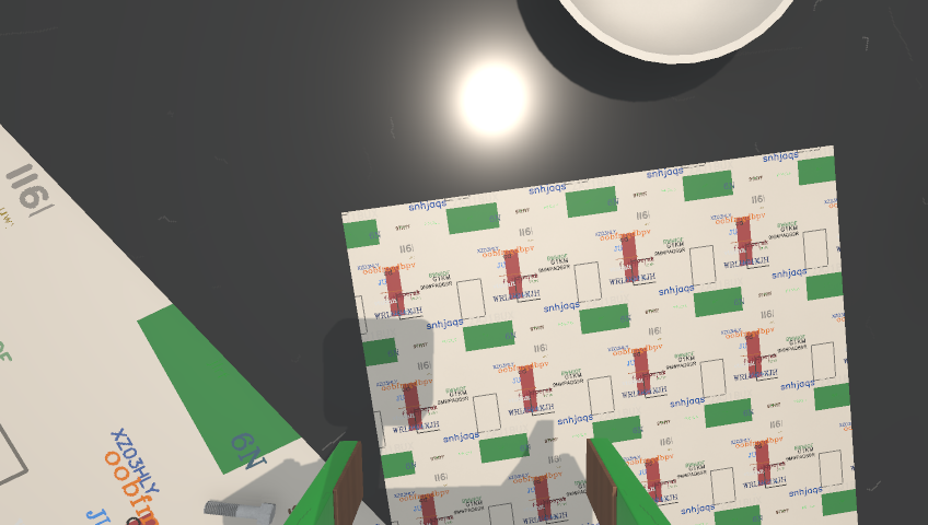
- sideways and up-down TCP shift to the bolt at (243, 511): Left 3.8in / down 1.6in
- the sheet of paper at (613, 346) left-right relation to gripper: Right
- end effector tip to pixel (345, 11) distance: 7.0in
